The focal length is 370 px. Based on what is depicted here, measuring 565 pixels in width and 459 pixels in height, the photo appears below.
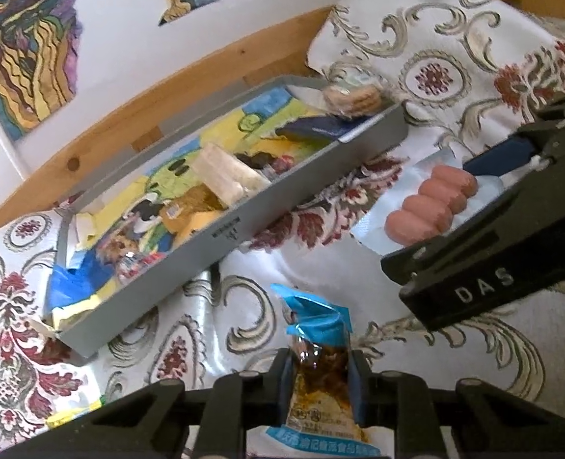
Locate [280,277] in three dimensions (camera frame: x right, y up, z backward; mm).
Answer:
(-2, -34, -258)

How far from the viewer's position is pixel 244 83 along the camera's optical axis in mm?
502

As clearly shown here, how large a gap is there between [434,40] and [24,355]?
493 mm

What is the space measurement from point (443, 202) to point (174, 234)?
232 mm

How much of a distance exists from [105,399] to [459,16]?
472mm

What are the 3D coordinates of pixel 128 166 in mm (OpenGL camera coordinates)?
(-206, 87, -453)

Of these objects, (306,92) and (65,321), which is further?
(306,92)

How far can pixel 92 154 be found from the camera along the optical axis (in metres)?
0.454

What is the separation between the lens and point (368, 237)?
0.205 m

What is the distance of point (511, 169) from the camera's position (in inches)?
7.43

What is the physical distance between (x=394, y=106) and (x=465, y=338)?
0.199 m

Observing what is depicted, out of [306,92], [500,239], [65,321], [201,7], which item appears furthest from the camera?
[201,7]

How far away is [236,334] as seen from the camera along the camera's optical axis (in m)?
0.234

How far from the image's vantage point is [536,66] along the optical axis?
0.226 m

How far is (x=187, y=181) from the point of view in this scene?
410 mm

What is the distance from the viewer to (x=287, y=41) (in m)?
0.499

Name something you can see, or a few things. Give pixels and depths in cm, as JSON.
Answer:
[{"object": "small snack packet", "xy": [319, 371], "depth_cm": 12.9}]

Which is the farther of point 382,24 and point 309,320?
point 382,24
